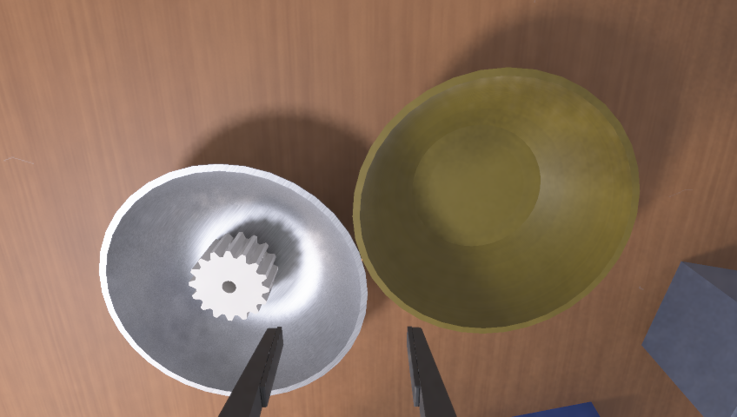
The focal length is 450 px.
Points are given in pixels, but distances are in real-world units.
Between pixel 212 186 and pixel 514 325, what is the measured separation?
0.516 feet

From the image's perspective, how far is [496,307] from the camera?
0.22m

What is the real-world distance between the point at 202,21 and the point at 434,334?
0.20 meters

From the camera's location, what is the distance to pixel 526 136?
21.4cm

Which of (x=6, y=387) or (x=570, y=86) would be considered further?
(x=6, y=387)

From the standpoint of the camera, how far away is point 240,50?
207 mm

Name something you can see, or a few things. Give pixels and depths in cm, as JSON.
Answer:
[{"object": "gear", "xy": [238, 268], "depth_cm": 21.7}, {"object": "bowl", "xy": [178, 237], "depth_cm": 23.3}]

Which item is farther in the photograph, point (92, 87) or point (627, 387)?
point (627, 387)

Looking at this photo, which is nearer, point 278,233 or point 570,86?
point 570,86

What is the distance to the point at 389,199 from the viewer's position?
0.711 ft

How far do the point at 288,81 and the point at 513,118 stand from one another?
10.6 centimetres

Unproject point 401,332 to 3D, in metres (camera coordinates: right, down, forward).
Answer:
(0.019, 0.072, 0.261)

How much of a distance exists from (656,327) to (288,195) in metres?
0.22

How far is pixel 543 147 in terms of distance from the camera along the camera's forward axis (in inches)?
8.40

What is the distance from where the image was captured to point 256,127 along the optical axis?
220mm

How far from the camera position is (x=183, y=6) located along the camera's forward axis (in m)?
0.20

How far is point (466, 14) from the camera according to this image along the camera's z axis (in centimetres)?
20.1

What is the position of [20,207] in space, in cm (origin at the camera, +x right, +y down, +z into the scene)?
(-18.2, -0.1, 23.6)
